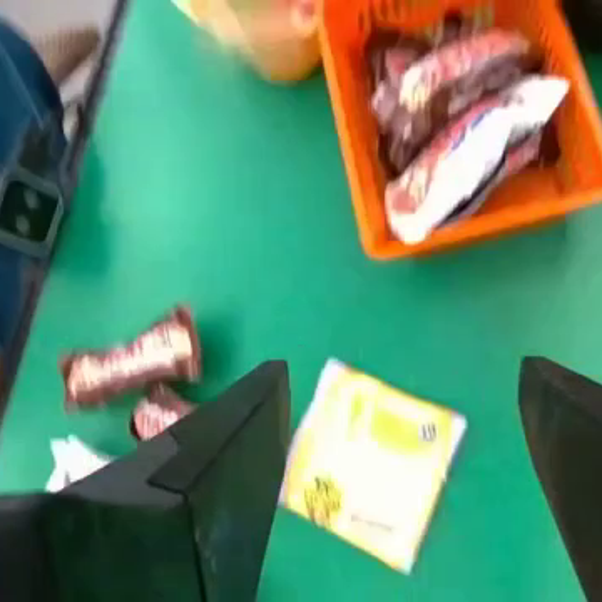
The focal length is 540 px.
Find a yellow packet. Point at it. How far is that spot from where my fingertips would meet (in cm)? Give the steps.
Where the fingertips would meet: at (401, 390), depth ≈ 10.9 cm
Yellow packet: at (373, 455), depth ≈ 27.1 cm
Forward = object depth - fingertip depth = 27.1 - 10.9 = 16.2 cm
Right of the fingertips ≈ 0.2 cm
Down from the fingertips ≈ 6.0 cm
Straight-line distance = √(forward² + right² + down²) = √(16.2² + 0.2² + 6.0²) = 17.3 cm
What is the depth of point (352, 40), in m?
0.30
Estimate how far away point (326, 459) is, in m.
0.28
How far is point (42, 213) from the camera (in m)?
0.35
